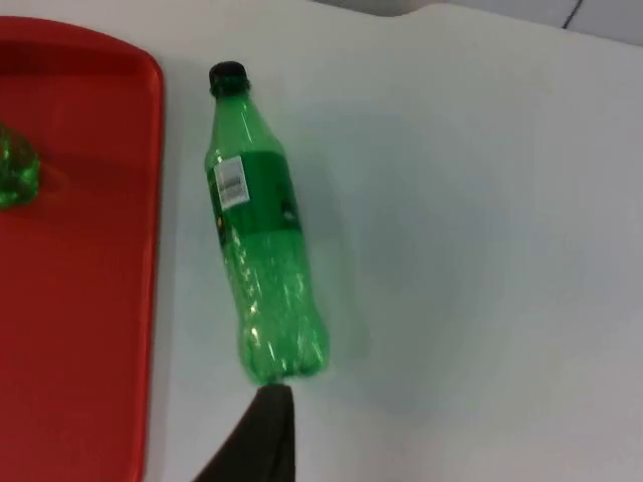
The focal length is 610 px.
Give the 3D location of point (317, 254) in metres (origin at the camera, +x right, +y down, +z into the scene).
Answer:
(-0.002, -0.003, 0.474)

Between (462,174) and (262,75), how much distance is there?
186 mm

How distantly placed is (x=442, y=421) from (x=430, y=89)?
271mm

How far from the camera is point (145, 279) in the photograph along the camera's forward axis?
1.503ft

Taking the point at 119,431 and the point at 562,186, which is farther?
the point at 562,186

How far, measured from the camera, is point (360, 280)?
1.540 ft

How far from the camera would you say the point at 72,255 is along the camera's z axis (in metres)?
0.464

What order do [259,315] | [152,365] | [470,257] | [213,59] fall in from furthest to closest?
1. [213,59]
2. [470,257]
3. [152,365]
4. [259,315]

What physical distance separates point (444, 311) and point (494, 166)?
131 millimetres

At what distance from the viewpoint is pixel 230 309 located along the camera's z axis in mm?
459

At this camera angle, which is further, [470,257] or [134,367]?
[470,257]

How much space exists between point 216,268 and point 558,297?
26.2cm

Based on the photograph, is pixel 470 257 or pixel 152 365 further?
pixel 470 257

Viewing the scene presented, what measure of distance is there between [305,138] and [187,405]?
0.229 meters

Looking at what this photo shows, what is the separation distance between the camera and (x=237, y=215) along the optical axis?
1.380ft

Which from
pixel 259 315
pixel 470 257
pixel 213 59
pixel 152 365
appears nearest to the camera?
pixel 259 315

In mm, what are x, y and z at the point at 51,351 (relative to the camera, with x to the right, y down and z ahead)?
(-193, 67, 443)

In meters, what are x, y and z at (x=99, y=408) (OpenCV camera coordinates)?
(-0.155, 0.105, 0.434)

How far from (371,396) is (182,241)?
18.5 cm

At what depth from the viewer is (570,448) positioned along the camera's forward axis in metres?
0.441

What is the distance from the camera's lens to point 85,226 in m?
0.471

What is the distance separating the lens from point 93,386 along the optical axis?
1.437 feet

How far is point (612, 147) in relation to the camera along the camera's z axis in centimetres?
51.1
